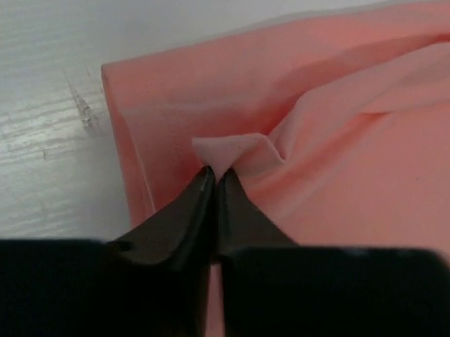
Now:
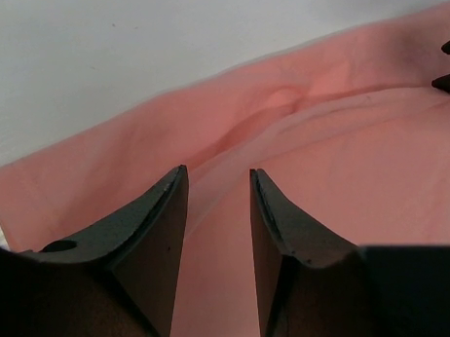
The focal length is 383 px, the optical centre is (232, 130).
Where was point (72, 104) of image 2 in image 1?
[208, 0]
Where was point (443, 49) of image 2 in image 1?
out of view
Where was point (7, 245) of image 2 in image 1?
[113, 144]
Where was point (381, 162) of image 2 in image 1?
out of view
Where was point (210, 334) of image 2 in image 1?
hidden
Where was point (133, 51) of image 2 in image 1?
out of view
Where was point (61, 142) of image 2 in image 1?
[189, 42]
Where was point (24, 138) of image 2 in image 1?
[150, 27]
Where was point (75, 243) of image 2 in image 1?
on the gripper
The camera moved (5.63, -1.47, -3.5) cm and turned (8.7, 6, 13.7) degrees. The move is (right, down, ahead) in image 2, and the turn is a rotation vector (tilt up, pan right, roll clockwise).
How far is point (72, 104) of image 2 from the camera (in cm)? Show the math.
Same point in image 1: (208, 0)
Lens distortion: small
Corrected for the turn = (208, 0) rotated by (-8.7, -6, -13.7) degrees = (146, 74)
Shift in x = 146 − 72 = 74 px
Pixels from centre = 146 − 232 = -86 px
Depth = (focal length × move right − pixels from centre × move ahead) ÷ shift = (383 × 5.63 − (-86) × (-3.5)) ÷ 74 = (2156.29 − 301) ÷ 74 = 1855.29 ÷ 74 = 25.1 cm
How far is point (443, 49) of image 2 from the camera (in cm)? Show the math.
Same point in image 1: out of view, so can't triangulate
Depth ≈ 34.8 cm
